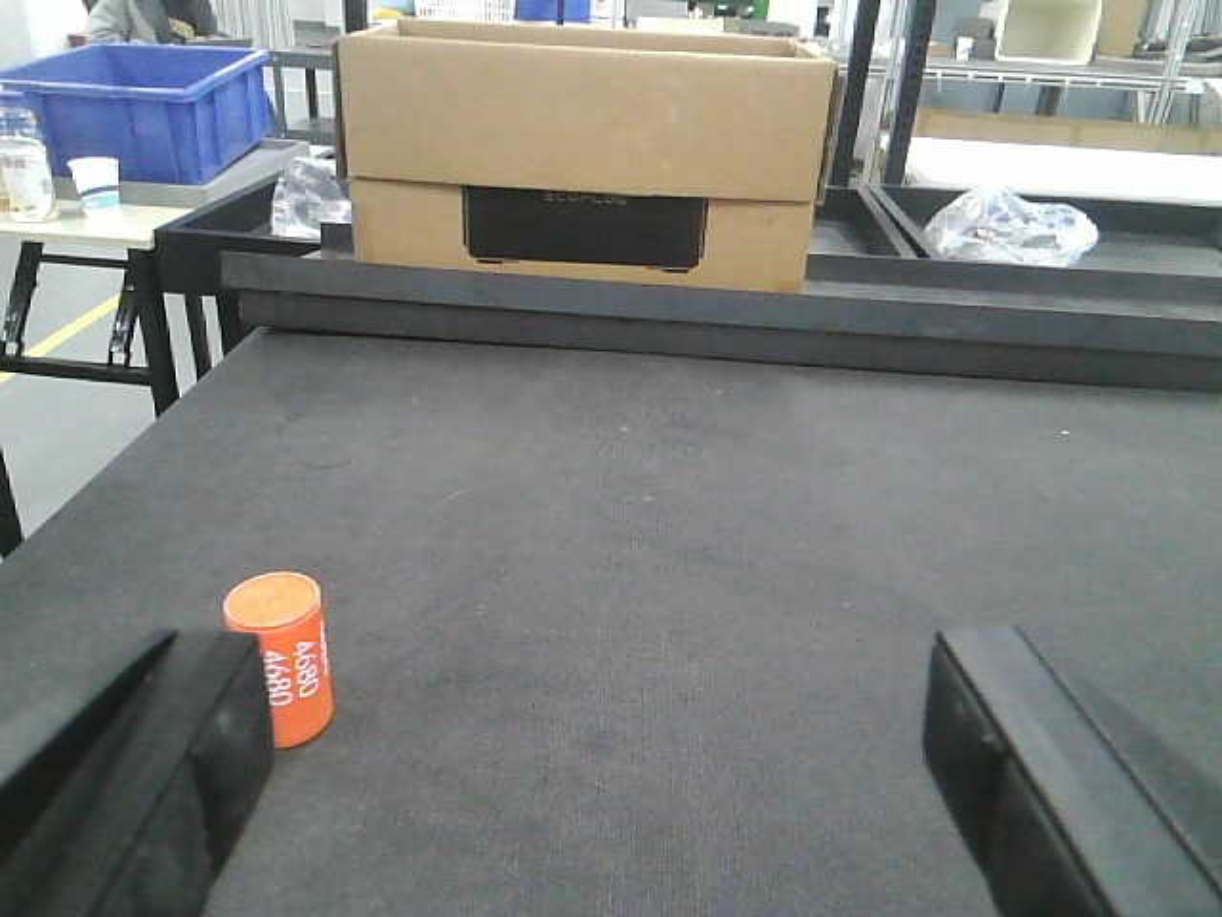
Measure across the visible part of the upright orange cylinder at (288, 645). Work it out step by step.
Actual span ≈ 8.4 cm
Edges: (259, 575), (324, 728)
Span in the image = √((324 - 259)² + (728 - 575)²) = 166 px
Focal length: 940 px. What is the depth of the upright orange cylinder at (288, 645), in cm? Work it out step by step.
Depth = focal length · actual span / span in the image = 940 · 8.4 / 166 = 47.6 cm
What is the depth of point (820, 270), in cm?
102.7
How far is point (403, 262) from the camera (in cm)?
99.8
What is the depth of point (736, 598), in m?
0.598
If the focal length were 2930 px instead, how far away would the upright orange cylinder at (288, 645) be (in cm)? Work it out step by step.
Depth = focal length · actual span / span in the image = 2930 · 8.4 / 166 = 148.3 cm
